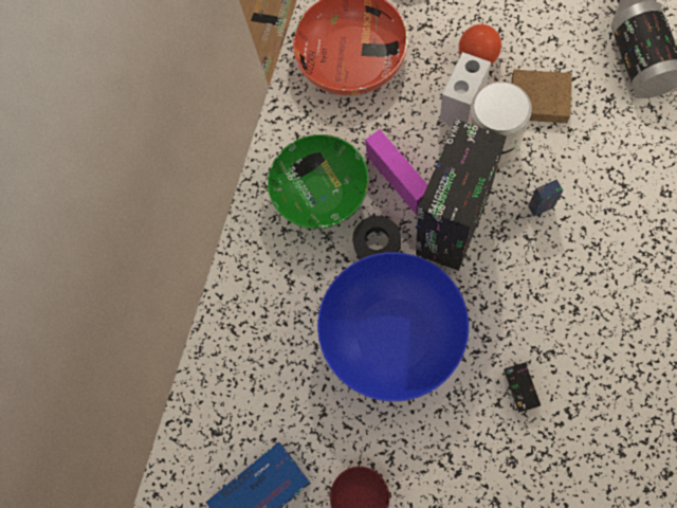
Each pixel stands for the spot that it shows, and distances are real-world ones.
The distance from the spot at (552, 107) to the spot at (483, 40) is 5.1 in.
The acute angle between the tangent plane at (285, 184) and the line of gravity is 45 deg.
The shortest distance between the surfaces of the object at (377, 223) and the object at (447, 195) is 0.9 in.
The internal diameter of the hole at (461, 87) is 0.8 in.
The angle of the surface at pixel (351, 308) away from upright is 56 deg.
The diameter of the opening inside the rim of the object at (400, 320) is 7.0 in.
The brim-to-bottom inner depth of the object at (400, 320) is 2.3 in.
